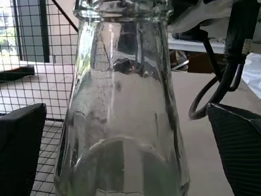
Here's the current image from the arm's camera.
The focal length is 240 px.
Pick the farther one: the spot at x=231, y=25 or the spot at x=168, y=59. Tell me briefly.
Farther: the spot at x=231, y=25
Camera distance of the spot at x=90, y=24? (Unit: millimetres) Tell me briefly.
Looks like 81mm.
What is the true 3D distance from the spot at x=231, y=25 to the spot at x=35, y=149? (Unit: millimetres) Tell me briefly.
Roughly 134mm in a straight line.
Tell me how far into the scene the spot at x=59, y=174 sits, measured from the camera. (Unit: millimetres) Tell me briefly.
About 82mm.
What depth would a depth sensor at the camera report for the spot at x=217, y=122? (Unit: millimetres) Tell me briefly.
Depth: 97mm.
Can you see whether the spot at x=202, y=21 or the spot at x=35, y=149 is farther from the camera? Answer in a sentence.
I'd go with the spot at x=202, y=21.
